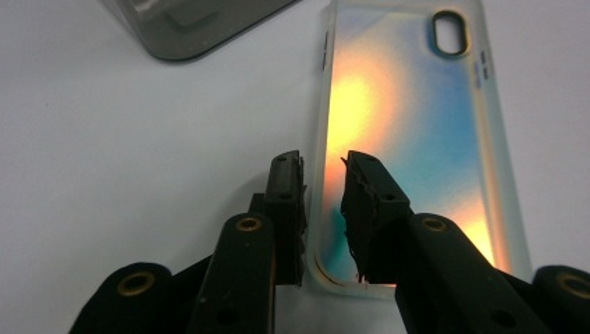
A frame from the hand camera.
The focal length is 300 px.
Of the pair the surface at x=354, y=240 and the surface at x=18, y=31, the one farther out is the surface at x=18, y=31.
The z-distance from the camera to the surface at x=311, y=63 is 14.3 cm.
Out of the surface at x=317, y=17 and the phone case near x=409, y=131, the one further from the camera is the surface at x=317, y=17.
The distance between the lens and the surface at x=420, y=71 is 14.2 cm.
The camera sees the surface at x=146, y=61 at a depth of 14.2 cm.
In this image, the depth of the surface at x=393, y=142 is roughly 12.6 cm.
